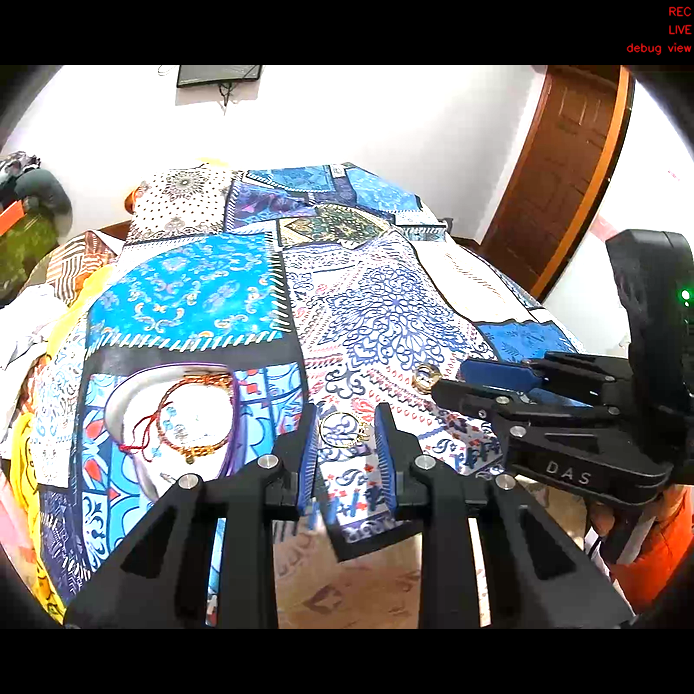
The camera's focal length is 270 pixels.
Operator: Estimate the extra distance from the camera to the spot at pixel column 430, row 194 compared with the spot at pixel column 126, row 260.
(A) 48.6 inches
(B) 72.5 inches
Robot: (A) 48.6 inches
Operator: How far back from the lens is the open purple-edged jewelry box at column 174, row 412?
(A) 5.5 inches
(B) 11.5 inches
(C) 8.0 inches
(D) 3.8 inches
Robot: (A) 5.5 inches
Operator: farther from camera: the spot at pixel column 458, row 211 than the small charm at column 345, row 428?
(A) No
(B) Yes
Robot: (B) Yes
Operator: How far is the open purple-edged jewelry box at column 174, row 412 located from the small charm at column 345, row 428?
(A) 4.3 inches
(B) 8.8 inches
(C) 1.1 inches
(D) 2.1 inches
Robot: (A) 4.3 inches
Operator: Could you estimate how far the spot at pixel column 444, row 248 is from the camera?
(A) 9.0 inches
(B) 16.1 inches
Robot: (B) 16.1 inches
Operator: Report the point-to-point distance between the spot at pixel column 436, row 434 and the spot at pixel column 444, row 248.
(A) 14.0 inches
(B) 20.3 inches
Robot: (A) 14.0 inches
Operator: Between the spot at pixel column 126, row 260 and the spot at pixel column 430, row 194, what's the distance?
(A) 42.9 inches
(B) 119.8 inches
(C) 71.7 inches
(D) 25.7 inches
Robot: (C) 71.7 inches
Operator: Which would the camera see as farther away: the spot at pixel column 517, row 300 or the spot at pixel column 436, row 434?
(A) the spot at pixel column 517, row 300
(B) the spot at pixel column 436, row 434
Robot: (A) the spot at pixel column 517, row 300
